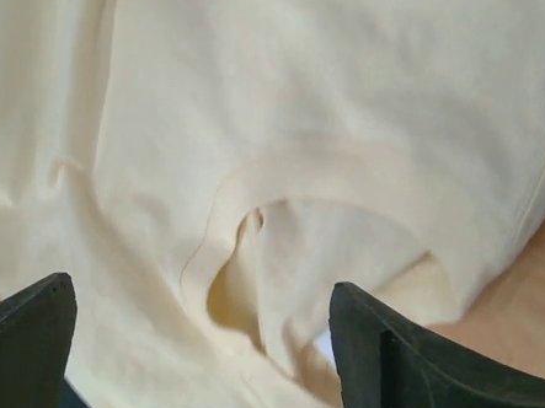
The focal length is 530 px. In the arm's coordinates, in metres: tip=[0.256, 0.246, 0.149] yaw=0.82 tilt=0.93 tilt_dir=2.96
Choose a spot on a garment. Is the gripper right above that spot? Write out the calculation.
Garment: at (293, 118)
Spot straight below the gripper: (375, 229)
Offset right in the picture ≈ -0.044 m
Offset up in the picture ≈ 0.055 m
Picture right, in the arm's axes = (cos(yaw), sin(yaw)) = (cos(0.82), sin(0.82)) = (0.682, 0.731)
Picture up, in the arm's axes = (-sin(yaw), cos(yaw)) = (-0.731, 0.682)
Move = offset right × picture right + offset up × picture up = -0.044 × (0.682, 0.731) + 0.055 × (-0.731, 0.682) = (-0.070, 0.005) m
Target = tip + move = (0.256, 0.246) + (-0.070, 0.005) = (0.186, 0.251) m
Length of the move = √((-0.070)² + 0.005²) = 0.070 m
Lined up (within 0.02 m)? 0.070 ≥ 0.02, so no
